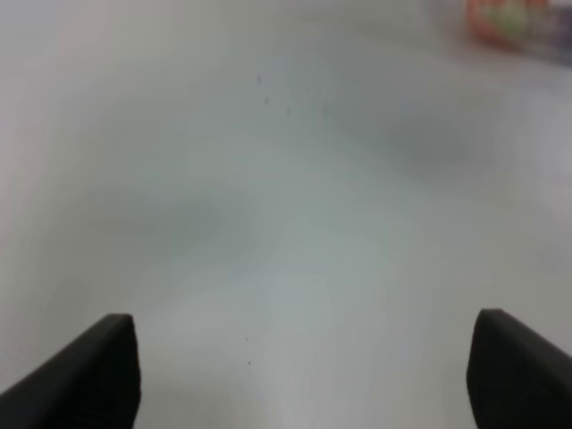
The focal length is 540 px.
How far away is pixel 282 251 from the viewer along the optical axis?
0.428 metres

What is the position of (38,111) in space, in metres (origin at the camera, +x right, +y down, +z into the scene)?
(-0.203, -0.083, 0.452)

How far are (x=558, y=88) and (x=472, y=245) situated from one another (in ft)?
0.587

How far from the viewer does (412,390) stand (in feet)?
1.304

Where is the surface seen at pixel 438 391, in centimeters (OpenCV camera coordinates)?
(11.1, 13.0, 39.8)

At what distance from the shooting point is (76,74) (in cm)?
46.7

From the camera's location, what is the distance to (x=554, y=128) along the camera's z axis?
483 millimetres

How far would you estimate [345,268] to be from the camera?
16.78 inches

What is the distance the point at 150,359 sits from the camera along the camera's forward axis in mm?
397

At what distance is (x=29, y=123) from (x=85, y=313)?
0.165 metres

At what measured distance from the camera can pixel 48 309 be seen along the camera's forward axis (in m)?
0.403

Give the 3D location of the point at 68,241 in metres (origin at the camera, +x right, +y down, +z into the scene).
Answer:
(-0.167, 0.023, 0.420)

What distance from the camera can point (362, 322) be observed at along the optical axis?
413mm

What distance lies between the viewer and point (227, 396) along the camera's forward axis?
390mm

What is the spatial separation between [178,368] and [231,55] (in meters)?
0.270

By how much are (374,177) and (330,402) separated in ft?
0.597

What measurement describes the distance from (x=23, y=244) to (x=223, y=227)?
0.151 m

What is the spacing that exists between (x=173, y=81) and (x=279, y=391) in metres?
0.270
